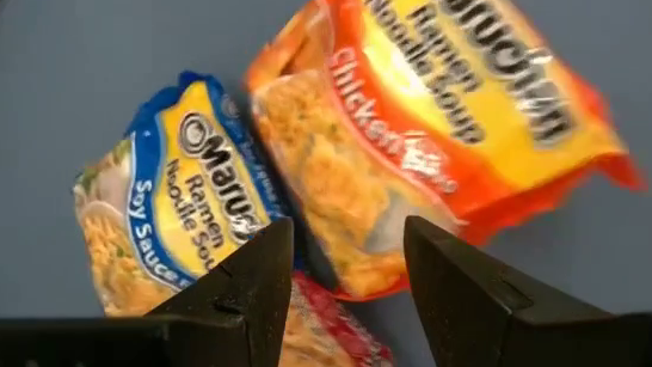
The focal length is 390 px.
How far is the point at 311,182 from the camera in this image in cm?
15.4

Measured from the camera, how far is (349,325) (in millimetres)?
156

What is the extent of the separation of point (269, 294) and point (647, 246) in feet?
0.447

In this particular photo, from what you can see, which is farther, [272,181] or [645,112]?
[272,181]

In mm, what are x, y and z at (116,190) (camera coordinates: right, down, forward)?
(-109, 4, 200)

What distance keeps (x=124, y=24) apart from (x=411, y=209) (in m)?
0.233

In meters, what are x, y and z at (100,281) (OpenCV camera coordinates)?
(-0.118, 0.051, 0.203)

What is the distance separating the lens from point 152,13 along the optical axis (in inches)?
9.62

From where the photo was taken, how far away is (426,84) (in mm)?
137

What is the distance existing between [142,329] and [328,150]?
0.392 feet

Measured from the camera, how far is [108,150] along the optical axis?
253mm

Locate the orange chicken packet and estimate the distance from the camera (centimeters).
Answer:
(443, 126), 13.4 centimeters

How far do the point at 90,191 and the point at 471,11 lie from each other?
20.3 cm

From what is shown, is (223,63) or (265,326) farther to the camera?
(223,63)

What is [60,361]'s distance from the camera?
0.036 metres

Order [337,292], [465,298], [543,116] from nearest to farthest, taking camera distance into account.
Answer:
[465,298] < [543,116] < [337,292]

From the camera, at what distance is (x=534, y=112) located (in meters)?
0.123

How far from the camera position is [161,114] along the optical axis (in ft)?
0.656
